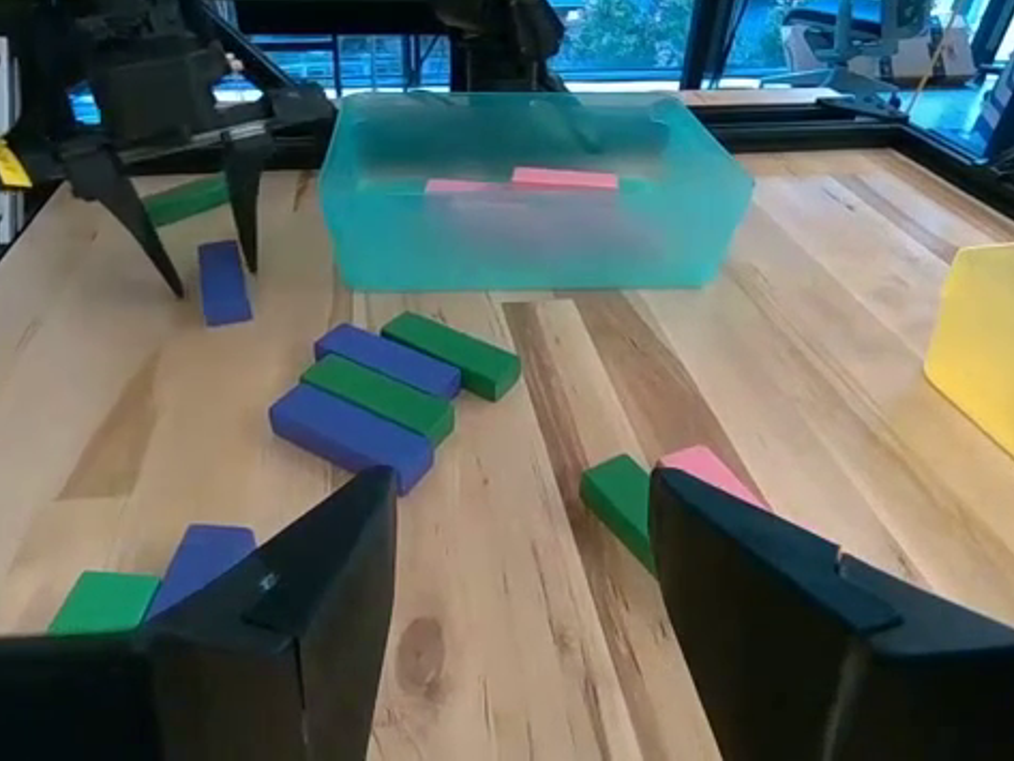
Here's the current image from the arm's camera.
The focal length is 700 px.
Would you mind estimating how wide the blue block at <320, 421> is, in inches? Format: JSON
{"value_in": 1.0}
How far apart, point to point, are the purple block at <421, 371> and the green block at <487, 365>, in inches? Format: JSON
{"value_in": 1.3}
